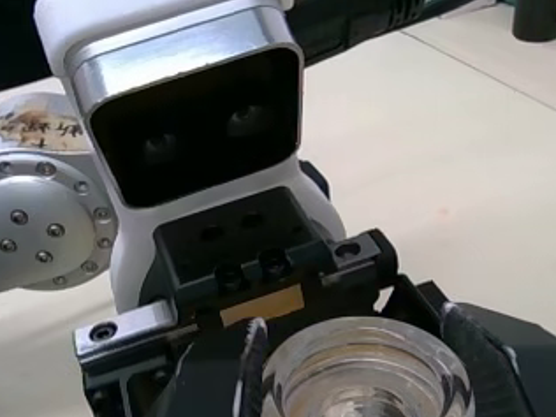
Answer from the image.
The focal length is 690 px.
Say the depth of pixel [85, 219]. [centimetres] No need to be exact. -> The camera is 23 cm from pixel [85, 219].
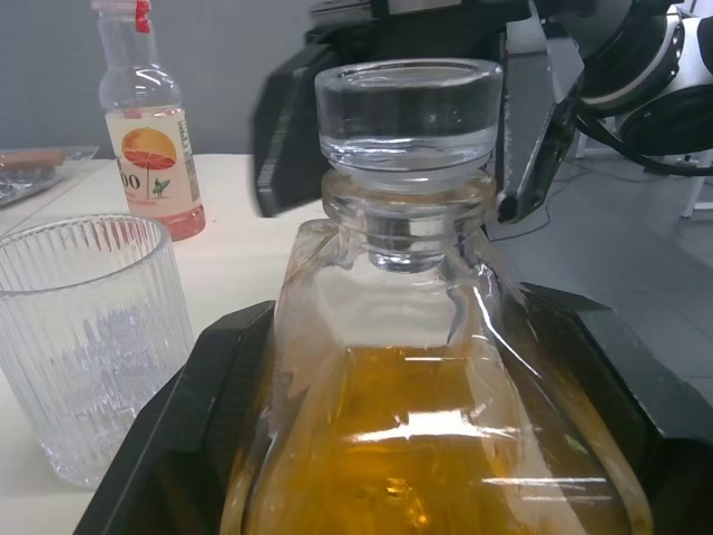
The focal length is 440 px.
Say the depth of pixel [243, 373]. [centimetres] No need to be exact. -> The camera is 7 cm from pixel [243, 373].
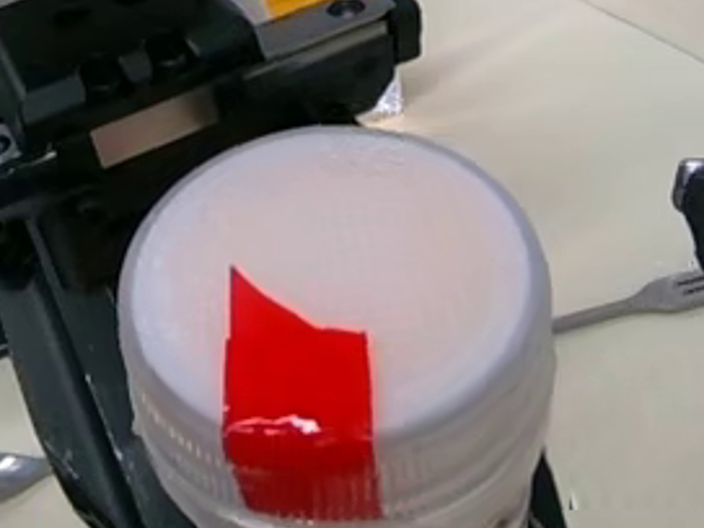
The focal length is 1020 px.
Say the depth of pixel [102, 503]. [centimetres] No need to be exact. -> The camera is 12 cm from pixel [102, 503].
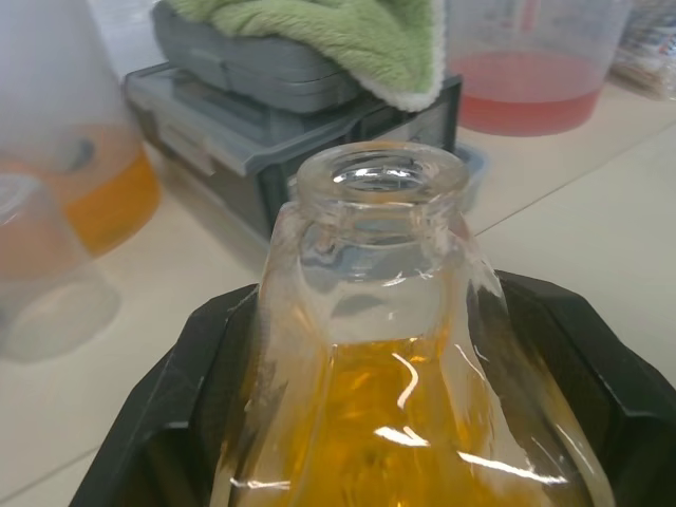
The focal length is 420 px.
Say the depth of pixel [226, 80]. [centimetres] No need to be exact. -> The camera is 25 cm from pixel [226, 80].
